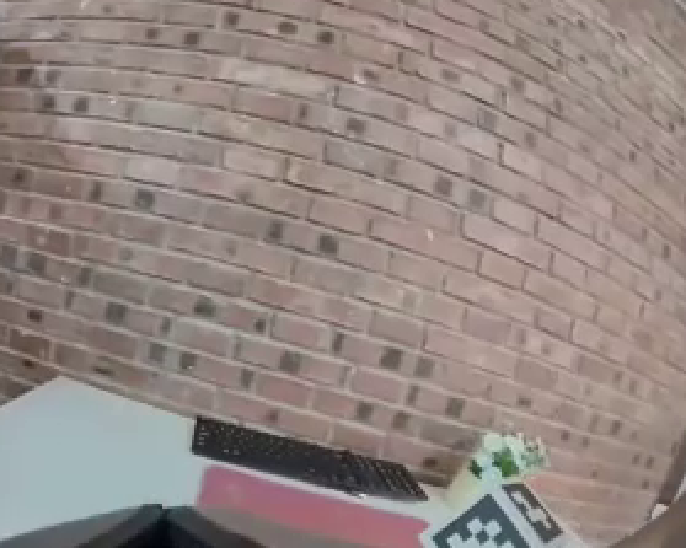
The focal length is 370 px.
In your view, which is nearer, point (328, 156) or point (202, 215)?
point (202, 215)

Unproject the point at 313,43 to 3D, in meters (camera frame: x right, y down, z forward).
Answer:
(-0.025, -0.465, 0.734)

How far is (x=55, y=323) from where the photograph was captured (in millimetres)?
576

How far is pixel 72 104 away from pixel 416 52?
71.9 cm

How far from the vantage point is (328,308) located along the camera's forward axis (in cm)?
73.5

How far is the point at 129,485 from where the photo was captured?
363 millimetres

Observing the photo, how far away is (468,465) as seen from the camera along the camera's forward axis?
0.717 metres

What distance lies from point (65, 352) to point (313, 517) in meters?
0.566

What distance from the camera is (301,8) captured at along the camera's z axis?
0.730 m

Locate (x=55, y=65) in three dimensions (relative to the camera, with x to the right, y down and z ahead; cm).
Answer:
(-54.1, -48.2, 58.1)

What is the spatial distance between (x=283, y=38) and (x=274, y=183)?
30.7cm

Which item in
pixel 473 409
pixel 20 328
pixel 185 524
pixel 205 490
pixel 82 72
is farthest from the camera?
pixel 473 409

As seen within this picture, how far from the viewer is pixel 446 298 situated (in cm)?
80.4

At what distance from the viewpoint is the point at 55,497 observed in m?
0.270

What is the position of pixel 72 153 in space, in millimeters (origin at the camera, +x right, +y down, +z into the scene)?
(-503, -267, 593)

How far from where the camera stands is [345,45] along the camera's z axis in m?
0.753

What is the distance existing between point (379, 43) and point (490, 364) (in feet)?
2.265

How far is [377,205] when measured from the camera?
30.05 inches

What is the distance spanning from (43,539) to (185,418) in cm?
66.4

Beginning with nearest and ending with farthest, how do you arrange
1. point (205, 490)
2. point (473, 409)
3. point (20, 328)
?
point (205, 490) < point (20, 328) < point (473, 409)

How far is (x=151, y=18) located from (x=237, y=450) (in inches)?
34.23

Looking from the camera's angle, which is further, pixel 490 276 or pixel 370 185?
pixel 490 276

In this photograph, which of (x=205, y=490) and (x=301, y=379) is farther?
(x=301, y=379)
